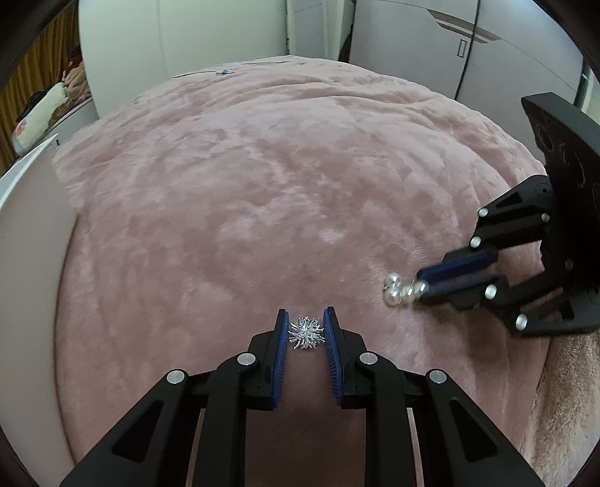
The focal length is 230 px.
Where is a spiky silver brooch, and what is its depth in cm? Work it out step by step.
Pixel: (306, 333)
Opposite edges: (304, 316), (307, 349)
Size in pixels = √((307 − 304)² + (349 − 316)²) = 33 px
True size ≈ 1.9 cm
Distance from the camera = focal length × true size ÷ size in pixels = 230 × 1.9 ÷ 33 = 13.2 cm
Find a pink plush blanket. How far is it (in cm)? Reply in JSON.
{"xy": [263, 187], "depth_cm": 18.4}
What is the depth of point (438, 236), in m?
0.170
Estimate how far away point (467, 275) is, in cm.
12.8
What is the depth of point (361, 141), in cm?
23.3
